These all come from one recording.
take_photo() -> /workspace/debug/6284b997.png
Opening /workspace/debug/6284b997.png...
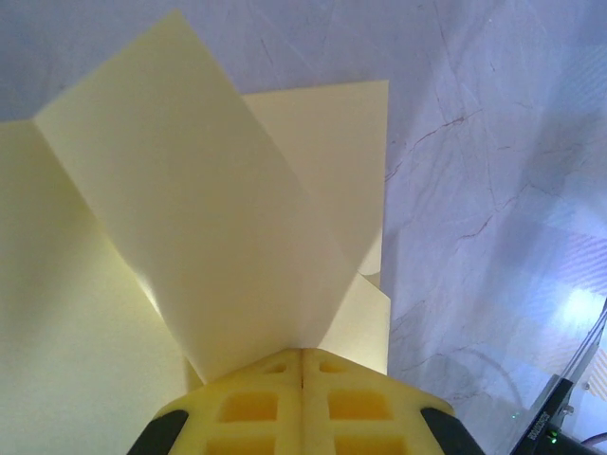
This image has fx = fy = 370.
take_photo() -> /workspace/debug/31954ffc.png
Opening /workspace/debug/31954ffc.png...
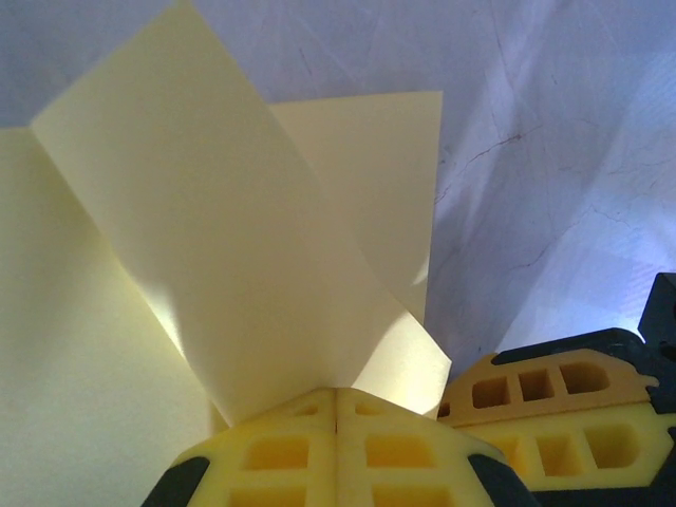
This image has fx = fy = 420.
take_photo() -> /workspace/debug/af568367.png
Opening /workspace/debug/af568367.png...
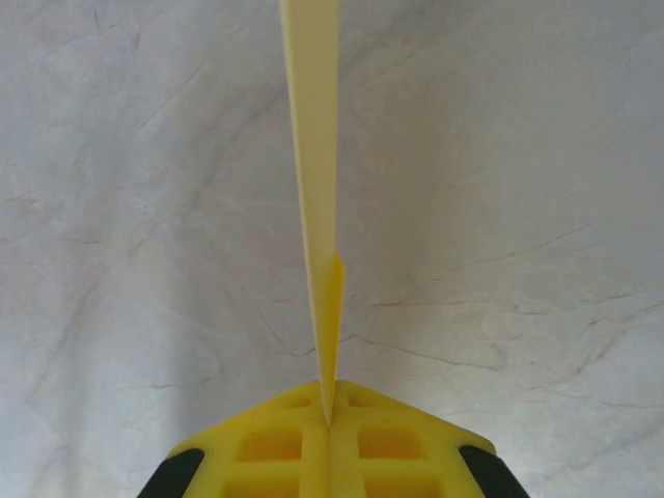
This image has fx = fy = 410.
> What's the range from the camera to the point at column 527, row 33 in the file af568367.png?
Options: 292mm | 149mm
149mm
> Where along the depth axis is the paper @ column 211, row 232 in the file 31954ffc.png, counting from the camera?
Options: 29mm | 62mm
62mm
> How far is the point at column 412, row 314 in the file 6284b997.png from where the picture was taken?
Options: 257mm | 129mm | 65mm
129mm
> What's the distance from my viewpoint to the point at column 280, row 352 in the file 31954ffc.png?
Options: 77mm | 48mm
77mm
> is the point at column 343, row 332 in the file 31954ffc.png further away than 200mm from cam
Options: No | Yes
No
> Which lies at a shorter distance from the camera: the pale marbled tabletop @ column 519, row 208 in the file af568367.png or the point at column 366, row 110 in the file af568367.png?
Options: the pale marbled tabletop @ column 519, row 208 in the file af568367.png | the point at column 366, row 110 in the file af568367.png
the pale marbled tabletop @ column 519, row 208 in the file af568367.png
